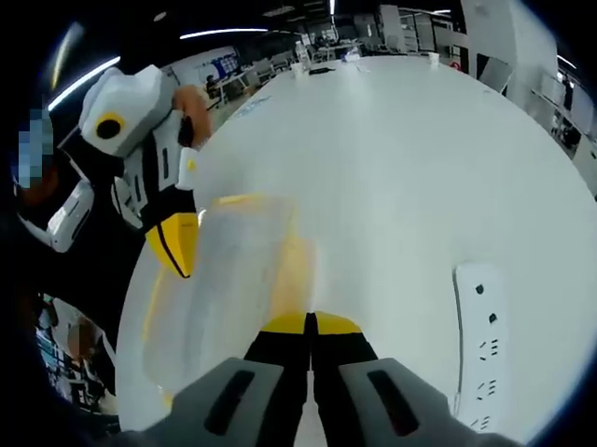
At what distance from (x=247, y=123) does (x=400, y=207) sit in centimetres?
55.5

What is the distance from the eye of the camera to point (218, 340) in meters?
0.18

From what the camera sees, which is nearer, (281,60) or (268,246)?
(268,246)

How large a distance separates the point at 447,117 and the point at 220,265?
52.9cm

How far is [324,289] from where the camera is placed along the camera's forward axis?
18.8 cm

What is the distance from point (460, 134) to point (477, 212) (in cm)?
20.6

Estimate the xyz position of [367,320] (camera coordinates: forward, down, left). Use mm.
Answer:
(159, 85, -52)

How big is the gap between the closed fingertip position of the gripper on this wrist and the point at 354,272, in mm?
71

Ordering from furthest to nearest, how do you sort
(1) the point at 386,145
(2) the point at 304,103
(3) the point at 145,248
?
(2) the point at 304,103, (3) the point at 145,248, (1) the point at 386,145

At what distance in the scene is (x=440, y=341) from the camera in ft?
0.41

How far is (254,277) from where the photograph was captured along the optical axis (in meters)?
0.22

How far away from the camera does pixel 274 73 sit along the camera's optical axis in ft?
14.37

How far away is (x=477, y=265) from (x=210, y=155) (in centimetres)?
61.9

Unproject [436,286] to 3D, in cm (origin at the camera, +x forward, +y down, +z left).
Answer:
(15.5, 5.7, -12.1)

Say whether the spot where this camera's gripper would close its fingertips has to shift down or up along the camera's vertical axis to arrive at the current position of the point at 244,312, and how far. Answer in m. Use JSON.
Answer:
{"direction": "down", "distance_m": 0.039}

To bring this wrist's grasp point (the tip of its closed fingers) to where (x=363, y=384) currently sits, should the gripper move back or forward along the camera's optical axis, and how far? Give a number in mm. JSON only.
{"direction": "back", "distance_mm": 83}

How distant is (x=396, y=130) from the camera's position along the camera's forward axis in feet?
1.03

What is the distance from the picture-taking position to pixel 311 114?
0.45 m

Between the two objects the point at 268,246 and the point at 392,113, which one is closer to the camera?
the point at 268,246

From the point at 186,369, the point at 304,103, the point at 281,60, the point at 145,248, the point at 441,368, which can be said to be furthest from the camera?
the point at 281,60

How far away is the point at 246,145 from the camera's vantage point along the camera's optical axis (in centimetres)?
44.0

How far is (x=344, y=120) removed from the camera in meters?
0.38

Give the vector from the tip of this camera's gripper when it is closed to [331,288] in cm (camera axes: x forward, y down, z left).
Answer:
(6.0, 0.5, -1.0)

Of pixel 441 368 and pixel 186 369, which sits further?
pixel 186 369

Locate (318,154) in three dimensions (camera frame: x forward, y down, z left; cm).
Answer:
(32.7, -12.7, -1.6)

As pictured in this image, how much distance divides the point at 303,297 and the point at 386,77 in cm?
82.5

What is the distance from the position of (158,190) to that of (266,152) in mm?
295
